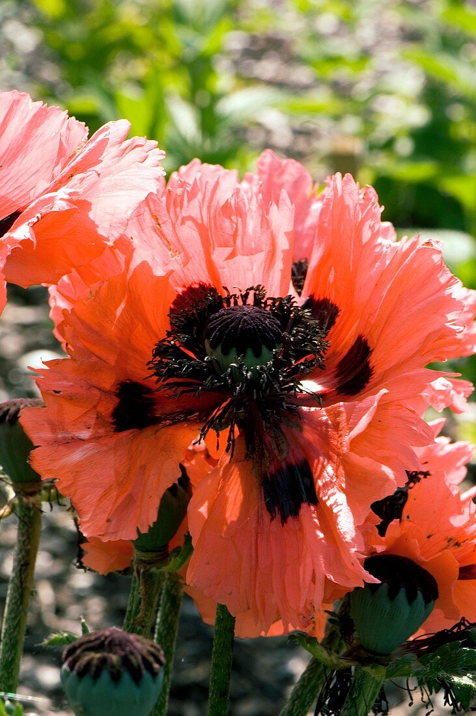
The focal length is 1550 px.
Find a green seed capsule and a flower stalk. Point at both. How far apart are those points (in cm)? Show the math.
Green seed capsule: at (392, 602), depth ~ 46.6 cm
Flower stalk: at (143, 599), depth ~ 50.2 cm
Offset in the image plane ~ 7.7 cm
Depth offset = 50.2 - 46.6 = 3.6 cm
Distance = sqrt(offset in the image plane**2 + depth offset**2) = sqrt(7.7**2 + 3.6**2) = 8.5 cm
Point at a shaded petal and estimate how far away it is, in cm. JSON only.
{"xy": [116, 477], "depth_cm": 46.8}
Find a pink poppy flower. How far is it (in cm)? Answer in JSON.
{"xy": [437, 529], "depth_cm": 48.9}
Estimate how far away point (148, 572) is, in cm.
49.9
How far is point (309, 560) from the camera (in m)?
0.455
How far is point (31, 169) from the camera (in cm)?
48.2
